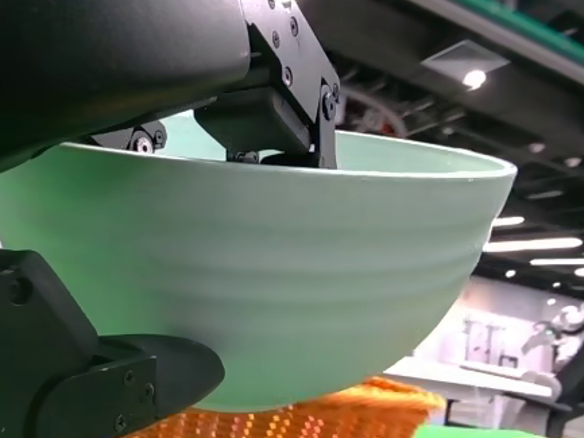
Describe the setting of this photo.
A large indoor space with a dark ceiling and bright lights

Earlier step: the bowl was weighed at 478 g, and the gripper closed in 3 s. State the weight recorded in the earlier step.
478 g

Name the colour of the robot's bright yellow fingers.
They aren't yellow; they're black

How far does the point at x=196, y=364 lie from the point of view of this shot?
about 9.8 centimetres

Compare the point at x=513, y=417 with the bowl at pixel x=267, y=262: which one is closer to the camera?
the bowl at pixel x=267, y=262

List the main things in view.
Black gripper fingers, a pale green bowl, an orange textured item, ceiling lights

